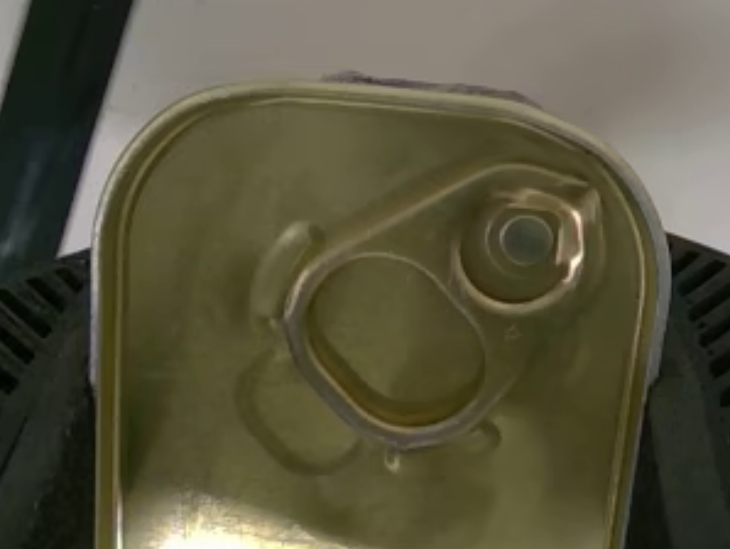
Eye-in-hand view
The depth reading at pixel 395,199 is 9.2 cm.
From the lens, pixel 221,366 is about 9.7 cm away.
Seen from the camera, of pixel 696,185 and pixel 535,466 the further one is pixel 696,185.
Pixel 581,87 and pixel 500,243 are 8.6 cm apart.
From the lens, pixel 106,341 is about 9.7 cm away.
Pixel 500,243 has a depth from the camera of 9.2 cm.
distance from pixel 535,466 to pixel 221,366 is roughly 3.2 cm
